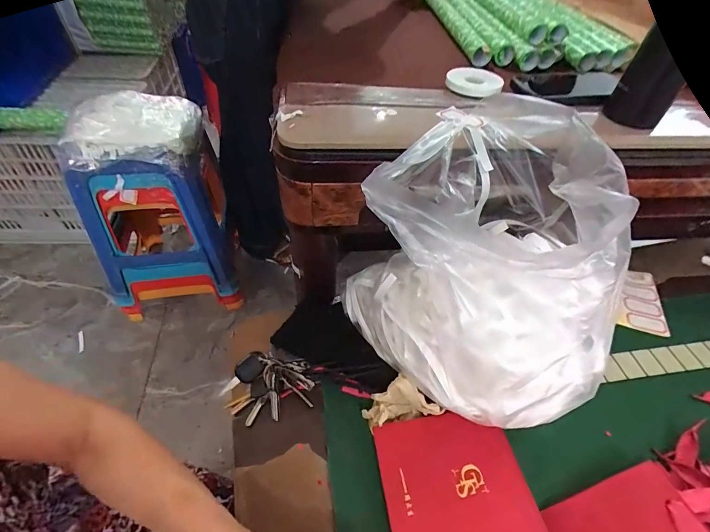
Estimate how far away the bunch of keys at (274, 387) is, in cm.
46.5
